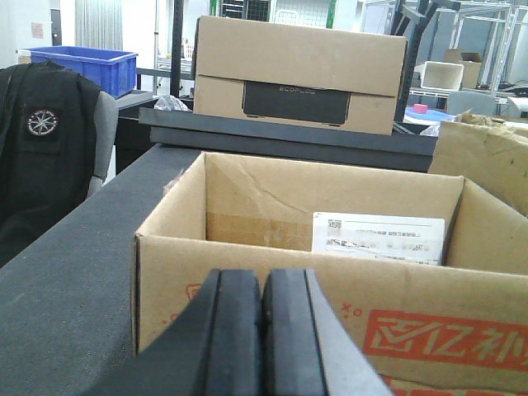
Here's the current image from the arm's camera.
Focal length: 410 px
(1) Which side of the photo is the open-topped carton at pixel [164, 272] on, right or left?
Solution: left
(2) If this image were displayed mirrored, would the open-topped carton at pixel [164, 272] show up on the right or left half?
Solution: right
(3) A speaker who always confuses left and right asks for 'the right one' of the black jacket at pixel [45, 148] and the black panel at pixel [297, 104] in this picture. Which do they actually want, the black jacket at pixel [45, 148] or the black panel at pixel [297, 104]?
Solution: the black jacket
